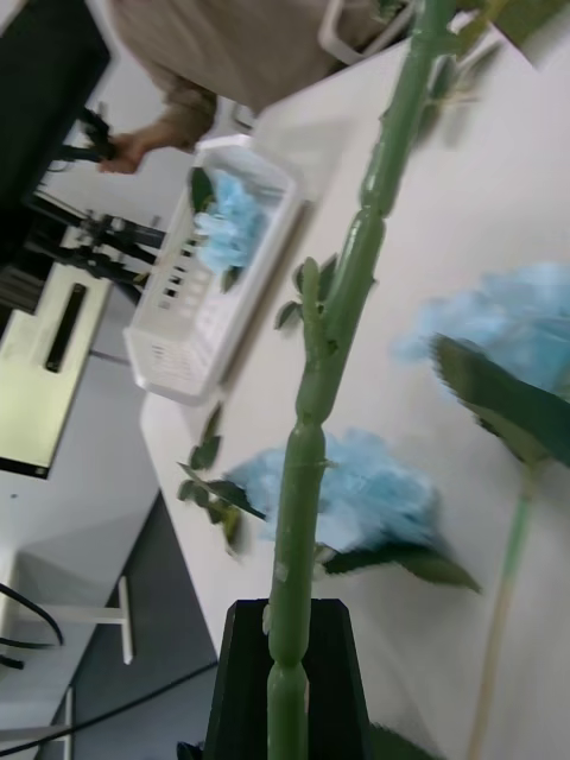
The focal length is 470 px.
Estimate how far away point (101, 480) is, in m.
2.870
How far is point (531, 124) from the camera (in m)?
0.356
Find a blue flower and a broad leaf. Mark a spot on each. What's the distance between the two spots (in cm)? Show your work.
Blue flower: at (362, 494), depth ≈ 30.5 cm
Broad leaf: at (430, 565), depth ≈ 29.9 cm
Gap in the image plane ≈ 6.2 cm
Depth gap = 30.5 - 29.9 = 0.6 cm
Distance = √(gap in the image plane² + depth gap²) = √(6.2² + 0.6²) = 6.2 cm
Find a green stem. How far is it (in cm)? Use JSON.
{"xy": [519, 529], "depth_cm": 27.6}
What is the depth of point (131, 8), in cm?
106.5
